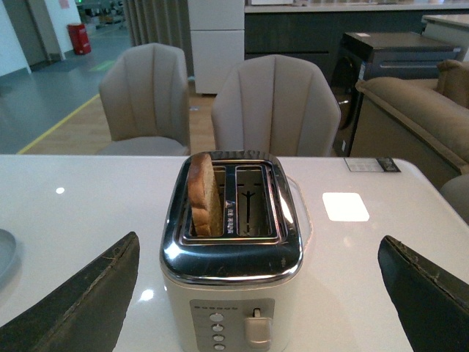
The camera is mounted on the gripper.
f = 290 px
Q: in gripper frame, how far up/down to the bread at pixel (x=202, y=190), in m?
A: It's 0.109 m down.
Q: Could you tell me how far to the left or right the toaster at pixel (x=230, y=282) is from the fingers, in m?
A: For the toaster at pixel (x=230, y=282): 0.012 m left.
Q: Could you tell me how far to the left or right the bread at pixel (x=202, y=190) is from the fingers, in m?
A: For the bread at pixel (x=202, y=190): 0.045 m left.
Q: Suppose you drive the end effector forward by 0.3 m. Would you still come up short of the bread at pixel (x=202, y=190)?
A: No
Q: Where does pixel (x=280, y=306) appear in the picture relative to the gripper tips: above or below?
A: Pixel (x=280, y=306) appears below the gripper tips in the picture.
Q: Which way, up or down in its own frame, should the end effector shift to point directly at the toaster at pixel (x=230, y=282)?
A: Go down.
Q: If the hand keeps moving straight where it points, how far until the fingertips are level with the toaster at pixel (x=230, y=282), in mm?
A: Roughly 111 mm.
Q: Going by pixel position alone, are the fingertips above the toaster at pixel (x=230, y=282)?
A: Yes.
